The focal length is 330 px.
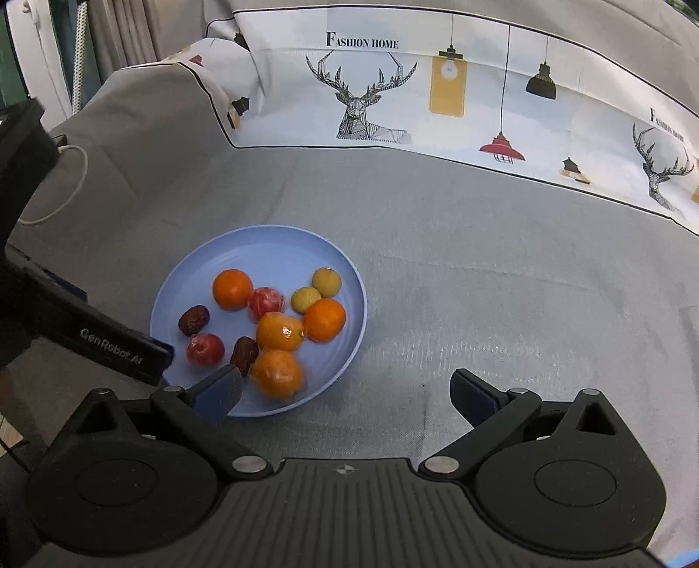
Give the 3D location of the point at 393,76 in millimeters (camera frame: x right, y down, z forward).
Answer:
(76, -375, 464)

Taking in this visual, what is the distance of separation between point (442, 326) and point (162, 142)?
412 millimetres

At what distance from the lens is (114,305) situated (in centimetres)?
29.3

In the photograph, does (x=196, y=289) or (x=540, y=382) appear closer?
(x=540, y=382)

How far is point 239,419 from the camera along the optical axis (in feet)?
0.796

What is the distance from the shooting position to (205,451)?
0.060m

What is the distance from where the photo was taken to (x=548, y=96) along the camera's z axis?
1.317ft

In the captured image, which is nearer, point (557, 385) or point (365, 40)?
point (557, 385)

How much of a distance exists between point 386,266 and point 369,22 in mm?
442

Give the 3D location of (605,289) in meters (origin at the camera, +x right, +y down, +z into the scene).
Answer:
(0.309, -0.007, 0.304)

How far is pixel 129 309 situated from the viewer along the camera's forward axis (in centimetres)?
29.4

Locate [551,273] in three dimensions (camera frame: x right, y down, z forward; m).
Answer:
(0.231, -0.025, 0.322)

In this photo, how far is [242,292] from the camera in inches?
11.40

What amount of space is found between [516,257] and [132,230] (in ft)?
1.515

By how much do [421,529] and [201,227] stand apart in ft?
1.323

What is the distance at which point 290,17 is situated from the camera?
41.4 cm

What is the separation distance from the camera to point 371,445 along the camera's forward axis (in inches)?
9.14

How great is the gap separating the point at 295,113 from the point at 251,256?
0.337 metres

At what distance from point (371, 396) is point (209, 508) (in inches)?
8.75

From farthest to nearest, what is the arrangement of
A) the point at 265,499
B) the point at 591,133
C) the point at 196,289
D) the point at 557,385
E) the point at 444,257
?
the point at 591,133 > the point at 444,257 > the point at 196,289 > the point at 557,385 > the point at 265,499

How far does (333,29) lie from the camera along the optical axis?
1.403ft

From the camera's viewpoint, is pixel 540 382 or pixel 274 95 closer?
pixel 540 382

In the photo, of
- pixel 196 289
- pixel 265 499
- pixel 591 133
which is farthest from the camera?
pixel 591 133
